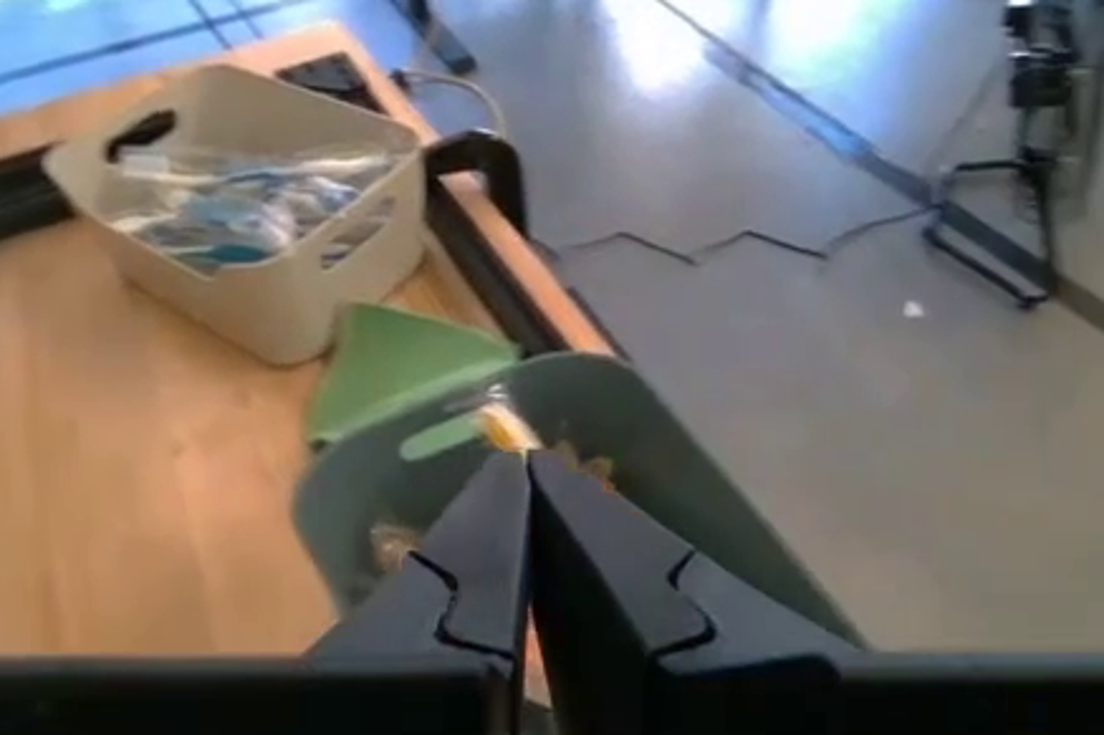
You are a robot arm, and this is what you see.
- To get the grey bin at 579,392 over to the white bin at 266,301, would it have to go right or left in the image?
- left
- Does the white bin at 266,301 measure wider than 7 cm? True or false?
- true
